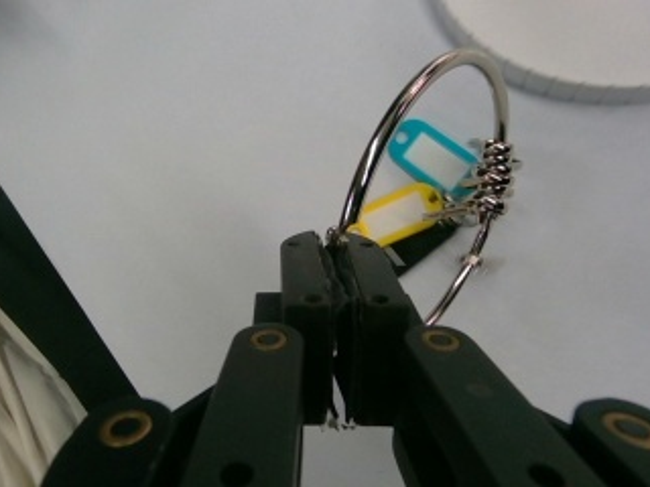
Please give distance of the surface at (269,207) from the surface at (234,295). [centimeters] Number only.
4.9
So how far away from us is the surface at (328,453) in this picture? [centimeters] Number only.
21.0
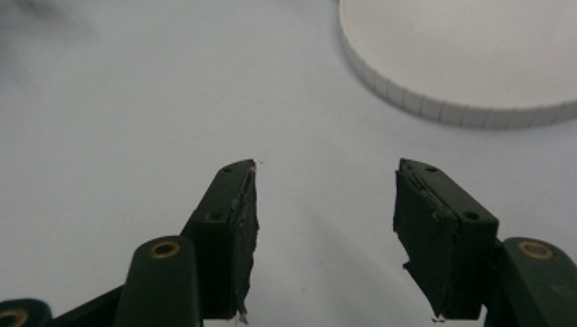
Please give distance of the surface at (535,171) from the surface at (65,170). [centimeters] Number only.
26.2
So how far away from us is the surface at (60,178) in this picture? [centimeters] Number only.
22.3
